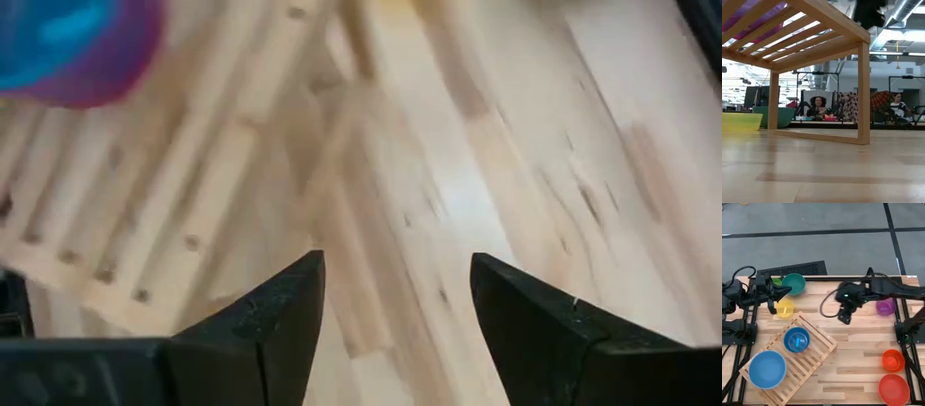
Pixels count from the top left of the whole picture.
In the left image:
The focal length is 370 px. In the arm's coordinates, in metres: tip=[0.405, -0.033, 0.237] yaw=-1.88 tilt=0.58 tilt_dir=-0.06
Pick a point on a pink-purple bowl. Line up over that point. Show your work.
Pink-purple bowl: pixel (107, 62)
Going straight down, the gripper lands at: (418, 277)
Offset right in the picture ≈ -0.146 m
Offset up in the picture ≈ 0.103 m
Picture right, in the arm's axes = (cos(yaw), sin(yaw)) = (cos(-1.88), sin(-1.88)) = (-0.304, -0.953)
Picture up, in the arm's axes = (-sin(yaw), cos(yaw)) = (0.953, -0.304)
Move = offset right × picture right + offset up × picture up = -0.146 × (-0.304, -0.953) + 0.103 × (0.953, -0.304) = (0.143, 0.108) m
New position = tip + move = (0.405, -0.033) + (0.143, 0.108) = (0.548, 0.075) m
Length of the move = √(0.143² + 0.108²) = 0.179 m
Lined up to begin with (within 0.02 m)? 0.179 ≥ 0.02, so no
